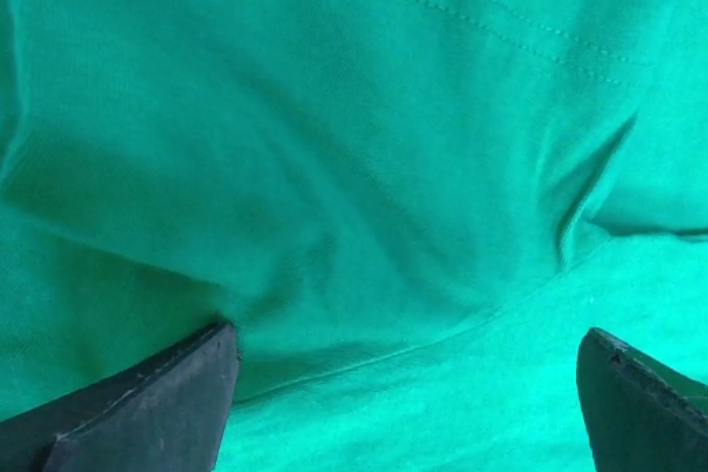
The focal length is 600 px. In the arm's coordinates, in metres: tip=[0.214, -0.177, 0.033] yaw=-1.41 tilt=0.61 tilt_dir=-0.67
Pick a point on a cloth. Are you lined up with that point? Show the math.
Cloth: pixel (424, 152)
Where the gripper would land if lowered straight down: (364, 304)
Offset right in the image ≈ 0.017 m
Offset up in the image ≈ 0.042 m
Image right, in the arm's axes = (cos(yaw), sin(yaw)) = (cos(-1.41), sin(-1.41)) = (0.160, -0.987)
Image up, in the arm's axes = (-sin(yaw), cos(yaw)) = (0.987, 0.160)
Move = offset right × image right + offset up × image up = 0.017 × (0.160, -0.987) + 0.042 × (0.987, 0.160) = (0.044, -0.010) m
Goal = tip + move = (0.214, -0.177) + (0.044, -0.010) = (0.258, -0.187) m
Distance to move = √(0.044² + (-0.010)²) = 0.045 m
Lined up (within 0.02 m)? 0.045 ≥ 0.02, so no
